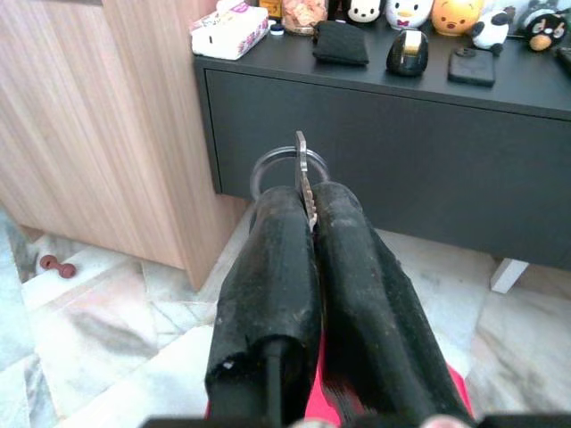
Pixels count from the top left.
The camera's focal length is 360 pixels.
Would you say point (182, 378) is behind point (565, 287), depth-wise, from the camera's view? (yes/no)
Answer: no
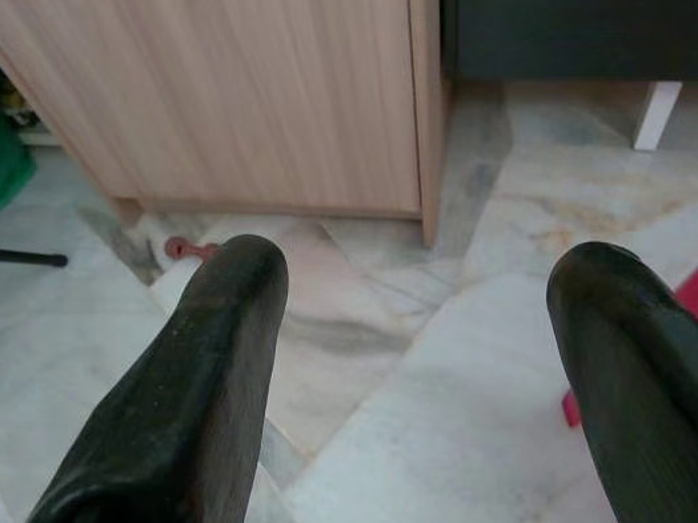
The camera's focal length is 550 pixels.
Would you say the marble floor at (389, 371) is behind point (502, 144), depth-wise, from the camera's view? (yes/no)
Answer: no
